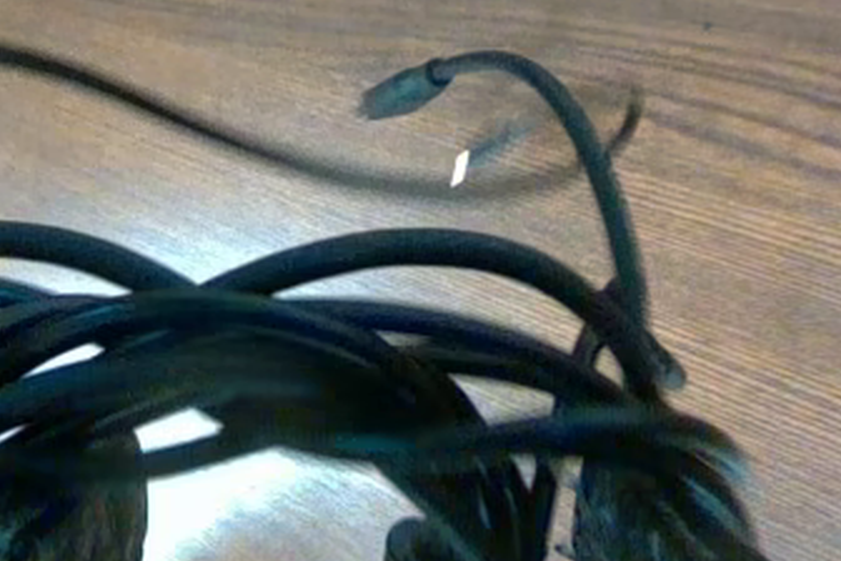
1. The small plug at [411, 88] is on the left or the right of the end effector?
right
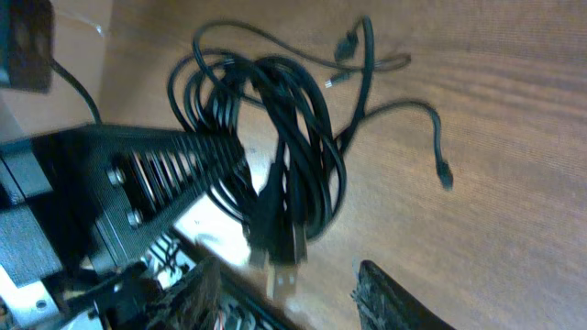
2. The small plug at [443, 169] is on the left or the right of the end effector?
right
